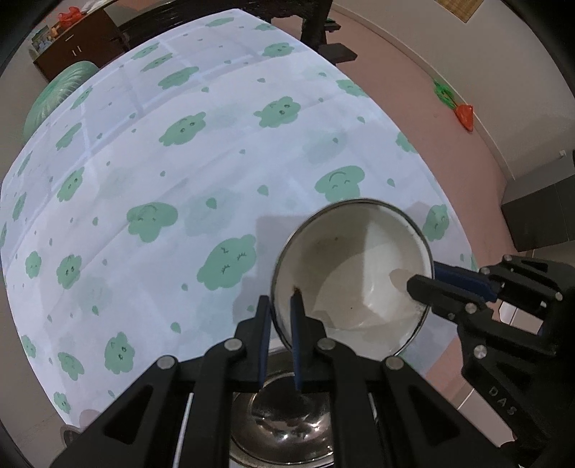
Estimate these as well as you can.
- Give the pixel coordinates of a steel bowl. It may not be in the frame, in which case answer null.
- <288, 428>
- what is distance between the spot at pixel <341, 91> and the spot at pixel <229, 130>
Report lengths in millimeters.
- 183 millimeters
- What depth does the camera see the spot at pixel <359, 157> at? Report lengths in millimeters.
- 255 millimeters
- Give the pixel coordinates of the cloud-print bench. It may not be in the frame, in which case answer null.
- <180, 162>
